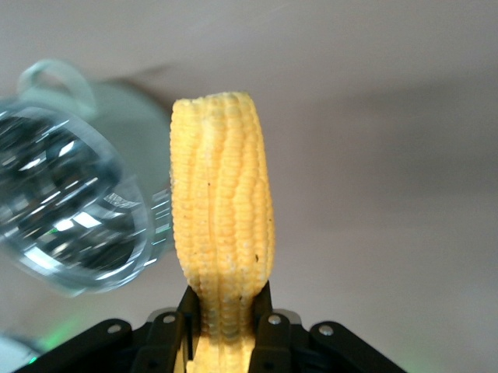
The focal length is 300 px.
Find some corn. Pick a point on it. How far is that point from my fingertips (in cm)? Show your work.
Where the fingertips would meet: at (231, 297), depth ≈ 16.4 cm
Corn: at (223, 228), depth ≈ 12.2 cm
Ahead = object depth - fingertip depth = 12.2 - 16.4 = -4.2 cm
Right of the fingertips ≈ 0.0 cm
Down from the fingertips ≈ -4.3 cm
Total distance = √(ahead² + right² + down²) = √((-4.2)² + 0.0² + (-4.3)²) = 6.0 cm
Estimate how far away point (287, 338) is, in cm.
10.6
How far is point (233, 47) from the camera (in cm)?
33.9
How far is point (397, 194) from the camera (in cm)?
37.3
